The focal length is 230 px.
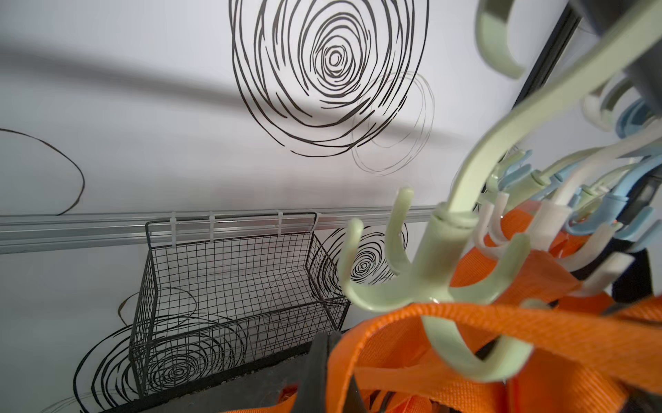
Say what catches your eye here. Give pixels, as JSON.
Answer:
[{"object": "strap", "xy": [501, 321]}, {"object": "hook", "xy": [430, 283]}, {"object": "black wire basket", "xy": [229, 286]}]

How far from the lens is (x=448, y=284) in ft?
0.32

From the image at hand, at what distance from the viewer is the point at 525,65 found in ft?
1.78

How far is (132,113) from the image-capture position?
0.28 metres

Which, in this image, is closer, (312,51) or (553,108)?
(553,108)

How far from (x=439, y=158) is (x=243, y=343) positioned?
66.0cm

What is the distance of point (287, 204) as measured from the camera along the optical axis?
0.44 metres

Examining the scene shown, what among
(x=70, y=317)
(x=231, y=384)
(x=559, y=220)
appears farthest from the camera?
(x=231, y=384)

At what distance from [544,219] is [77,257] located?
0.54 meters

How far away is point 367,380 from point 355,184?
395 mm

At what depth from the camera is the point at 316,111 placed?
38.0 centimetres

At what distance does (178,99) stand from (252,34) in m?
0.12

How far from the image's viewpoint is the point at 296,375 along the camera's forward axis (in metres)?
0.60

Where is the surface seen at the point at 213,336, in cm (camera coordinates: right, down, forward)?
(-27.0, 27.9, 53.9)

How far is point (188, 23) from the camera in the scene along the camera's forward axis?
262 millimetres

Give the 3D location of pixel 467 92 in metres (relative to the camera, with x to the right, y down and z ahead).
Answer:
(0.301, -0.239, 0.502)

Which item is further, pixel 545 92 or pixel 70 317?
pixel 70 317

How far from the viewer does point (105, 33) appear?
240 mm
